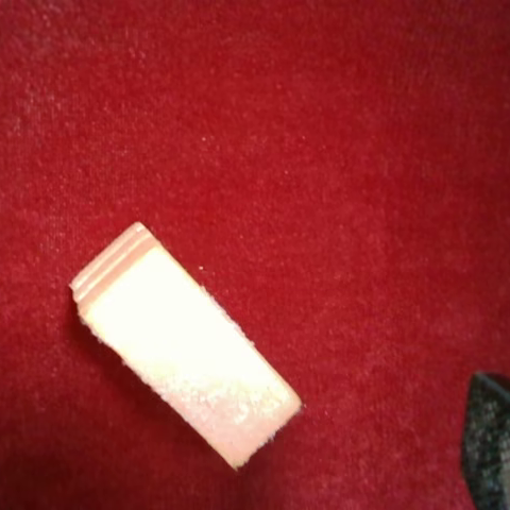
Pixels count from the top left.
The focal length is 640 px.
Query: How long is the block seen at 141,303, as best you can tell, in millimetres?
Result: 70 millimetres
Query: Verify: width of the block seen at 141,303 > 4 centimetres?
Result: no
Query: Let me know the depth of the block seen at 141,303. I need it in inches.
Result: 6.2 inches
